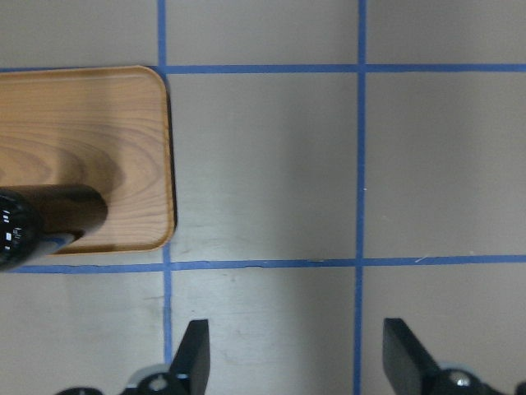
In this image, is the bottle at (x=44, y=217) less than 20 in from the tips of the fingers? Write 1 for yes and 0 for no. 1
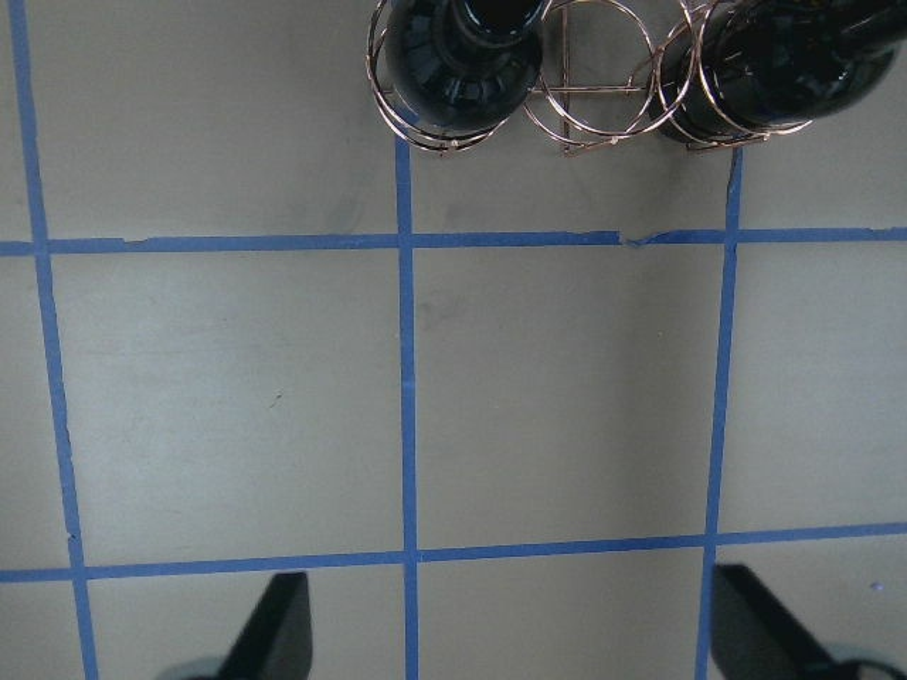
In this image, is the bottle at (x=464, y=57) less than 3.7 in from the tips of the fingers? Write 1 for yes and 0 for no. 0
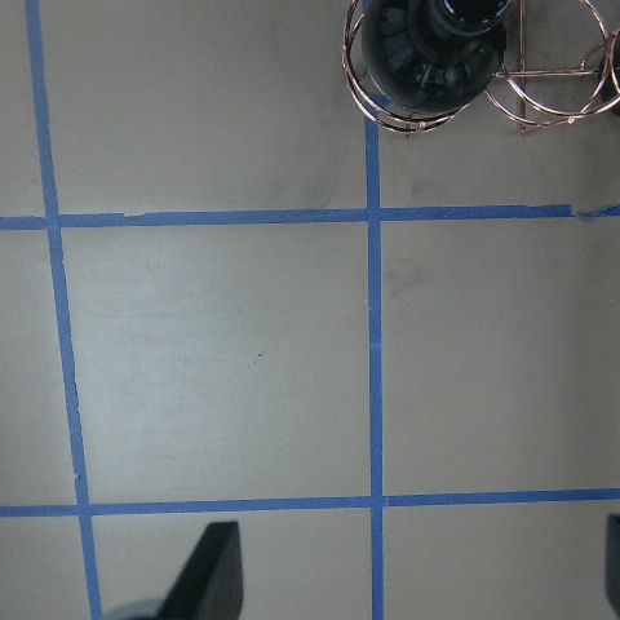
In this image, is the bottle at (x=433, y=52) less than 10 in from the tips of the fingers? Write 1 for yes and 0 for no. 1
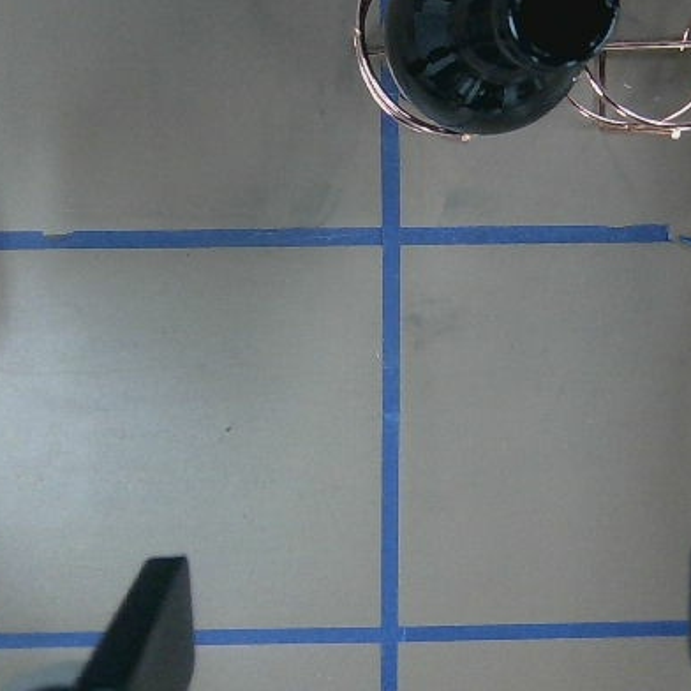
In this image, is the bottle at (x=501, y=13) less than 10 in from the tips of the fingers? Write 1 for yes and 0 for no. 1
